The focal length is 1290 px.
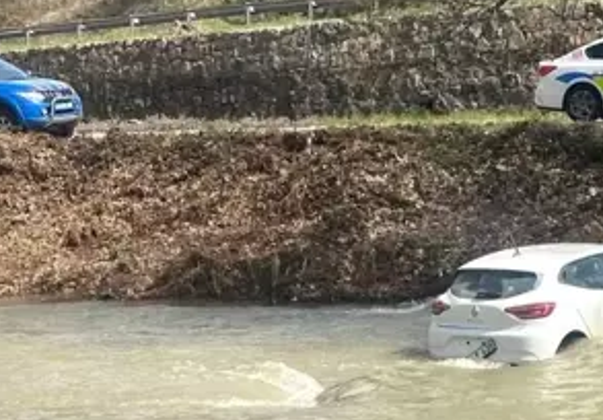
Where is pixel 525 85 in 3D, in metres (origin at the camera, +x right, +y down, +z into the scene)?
(5.30, -2.94, 30.54)

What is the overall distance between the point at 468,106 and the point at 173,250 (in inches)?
435

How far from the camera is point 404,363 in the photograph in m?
14.5

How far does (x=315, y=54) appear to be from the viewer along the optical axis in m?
34.0

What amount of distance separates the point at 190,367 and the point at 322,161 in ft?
28.6

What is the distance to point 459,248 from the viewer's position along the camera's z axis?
20104 mm

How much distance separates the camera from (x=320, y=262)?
20.7 m

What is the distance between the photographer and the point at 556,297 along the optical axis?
13.3m

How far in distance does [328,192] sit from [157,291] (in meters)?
3.51

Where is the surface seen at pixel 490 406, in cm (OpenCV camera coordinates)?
(179, 185, 1206)

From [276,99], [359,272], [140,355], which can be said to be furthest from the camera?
[276,99]

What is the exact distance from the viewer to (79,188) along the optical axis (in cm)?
2571

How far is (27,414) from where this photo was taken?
44.3ft

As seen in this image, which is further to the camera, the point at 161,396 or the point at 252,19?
the point at 252,19

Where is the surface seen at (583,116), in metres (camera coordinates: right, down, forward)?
(5.25, -1.74, 23.98)

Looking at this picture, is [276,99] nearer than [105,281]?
No

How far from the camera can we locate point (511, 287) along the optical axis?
525 inches

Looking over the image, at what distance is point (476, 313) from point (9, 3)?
5066cm

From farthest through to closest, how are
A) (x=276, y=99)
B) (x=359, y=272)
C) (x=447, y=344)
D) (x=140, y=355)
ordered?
(x=276, y=99)
(x=359, y=272)
(x=140, y=355)
(x=447, y=344)

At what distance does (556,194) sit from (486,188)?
4.10ft

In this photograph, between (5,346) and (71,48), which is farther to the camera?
(71,48)

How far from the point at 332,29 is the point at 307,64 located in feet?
3.71

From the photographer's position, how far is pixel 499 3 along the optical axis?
1803cm
